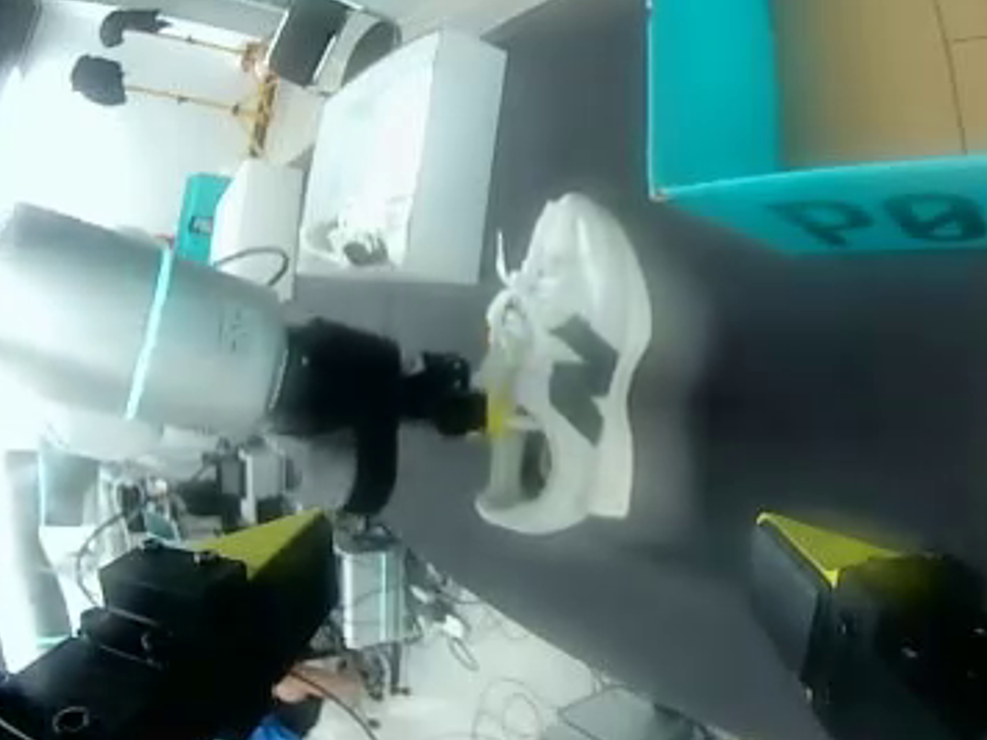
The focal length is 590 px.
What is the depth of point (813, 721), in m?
0.320
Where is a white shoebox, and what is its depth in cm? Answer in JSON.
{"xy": [422, 223], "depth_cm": 61.2}
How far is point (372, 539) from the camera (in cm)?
210.7
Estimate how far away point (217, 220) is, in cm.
134.8
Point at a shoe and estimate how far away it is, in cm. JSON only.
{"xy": [572, 325], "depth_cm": 45.7}
